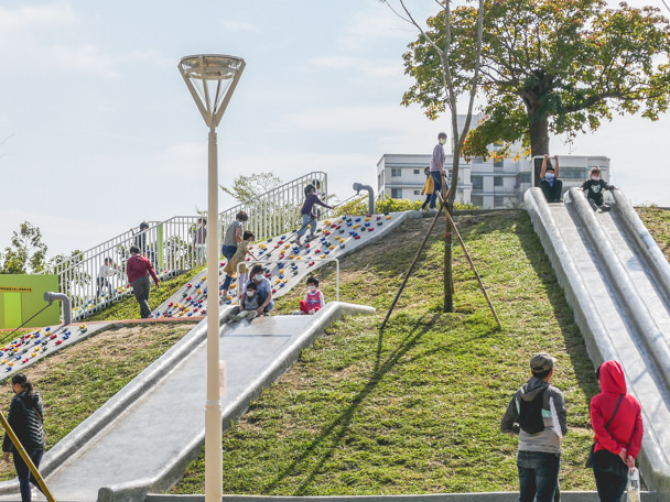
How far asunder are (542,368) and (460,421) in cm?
567

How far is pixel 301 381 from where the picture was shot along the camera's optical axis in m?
15.4

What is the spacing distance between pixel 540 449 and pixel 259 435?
6460 mm

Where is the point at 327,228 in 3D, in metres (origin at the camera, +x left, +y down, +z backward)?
(0.19, -0.60, -26.35)

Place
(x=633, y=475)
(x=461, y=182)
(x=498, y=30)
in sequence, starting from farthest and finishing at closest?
1. (x=461, y=182)
2. (x=498, y=30)
3. (x=633, y=475)

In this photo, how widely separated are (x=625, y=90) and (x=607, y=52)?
1654 mm

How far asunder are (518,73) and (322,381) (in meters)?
22.0

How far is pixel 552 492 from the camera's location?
7.85 m

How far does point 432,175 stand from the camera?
2436cm

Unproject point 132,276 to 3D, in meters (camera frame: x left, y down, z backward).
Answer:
(4.49, 0.58, -22.15)

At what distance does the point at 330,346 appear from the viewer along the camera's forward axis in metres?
16.8

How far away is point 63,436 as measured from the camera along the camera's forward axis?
14.9 metres

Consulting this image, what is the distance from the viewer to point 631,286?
59.5 feet

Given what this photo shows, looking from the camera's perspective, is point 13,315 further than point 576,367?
Yes

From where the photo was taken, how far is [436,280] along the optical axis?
20.4m

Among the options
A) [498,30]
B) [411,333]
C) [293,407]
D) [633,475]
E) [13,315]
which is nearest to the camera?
[633,475]

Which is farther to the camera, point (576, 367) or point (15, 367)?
point (15, 367)

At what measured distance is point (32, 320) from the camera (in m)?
23.9

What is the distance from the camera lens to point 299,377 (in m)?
15.6

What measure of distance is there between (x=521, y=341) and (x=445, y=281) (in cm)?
222

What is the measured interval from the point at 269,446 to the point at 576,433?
160 inches

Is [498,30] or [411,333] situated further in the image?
[498,30]

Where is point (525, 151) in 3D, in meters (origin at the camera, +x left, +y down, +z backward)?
(-7.44, -3.90, -39.06)
